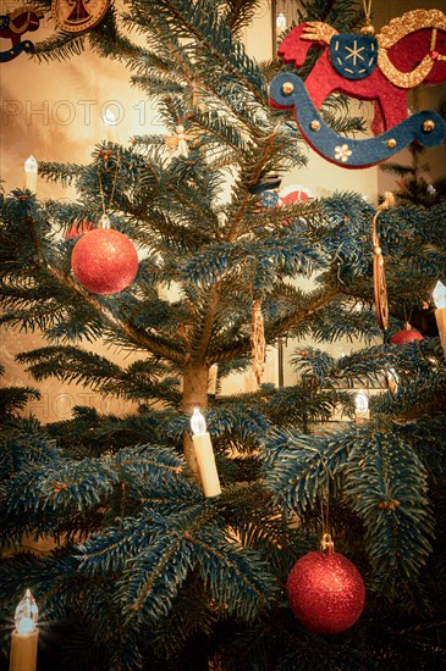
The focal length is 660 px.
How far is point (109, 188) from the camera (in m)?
0.607
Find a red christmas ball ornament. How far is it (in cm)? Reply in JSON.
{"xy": [325, 592], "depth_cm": 48.3}
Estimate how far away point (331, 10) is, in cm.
53.0
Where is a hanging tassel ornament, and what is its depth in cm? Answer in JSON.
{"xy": [380, 267], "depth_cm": 56.7}
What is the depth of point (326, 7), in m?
0.527
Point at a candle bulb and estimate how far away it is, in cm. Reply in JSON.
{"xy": [204, 455], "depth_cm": 52.4}
